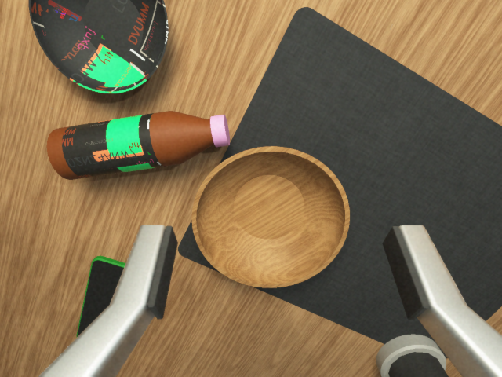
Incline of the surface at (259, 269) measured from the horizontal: 51 deg
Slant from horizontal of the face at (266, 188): 0 deg
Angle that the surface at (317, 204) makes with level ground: 34 deg
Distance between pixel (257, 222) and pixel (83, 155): 19.2 cm
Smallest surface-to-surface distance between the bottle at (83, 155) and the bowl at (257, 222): 1.1 cm
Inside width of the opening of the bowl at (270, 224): 15.3 cm
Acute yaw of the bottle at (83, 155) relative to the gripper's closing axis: 8 deg
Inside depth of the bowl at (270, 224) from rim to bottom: 3.8 cm
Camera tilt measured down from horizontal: 69 deg
